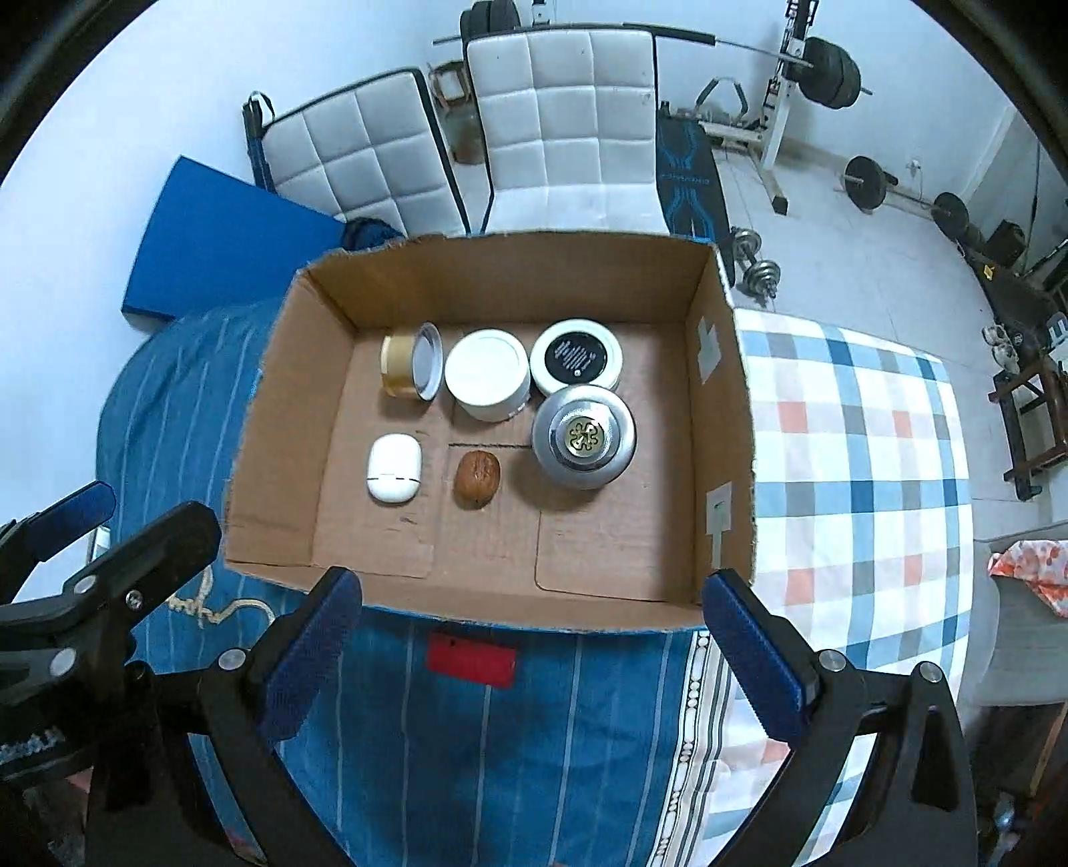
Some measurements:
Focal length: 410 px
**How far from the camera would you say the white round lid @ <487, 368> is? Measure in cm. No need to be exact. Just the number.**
32

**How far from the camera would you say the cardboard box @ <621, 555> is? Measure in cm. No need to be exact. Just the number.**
30

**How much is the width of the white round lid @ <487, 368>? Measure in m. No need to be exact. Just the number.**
0.07

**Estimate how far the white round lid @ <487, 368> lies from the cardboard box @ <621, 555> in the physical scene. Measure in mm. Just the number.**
179

